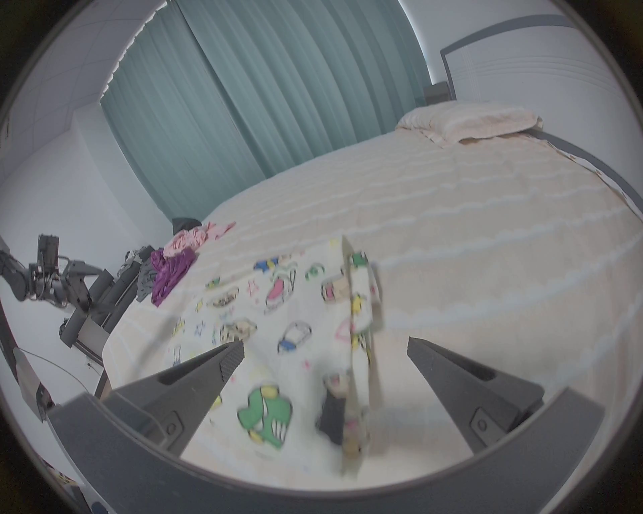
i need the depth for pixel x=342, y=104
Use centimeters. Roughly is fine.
104 centimeters
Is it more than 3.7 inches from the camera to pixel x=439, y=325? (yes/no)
yes
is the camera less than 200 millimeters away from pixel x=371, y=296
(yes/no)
yes
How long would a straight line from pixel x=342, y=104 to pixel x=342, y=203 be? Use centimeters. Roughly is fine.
125 centimeters
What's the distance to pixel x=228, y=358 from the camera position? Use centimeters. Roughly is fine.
7 centimeters
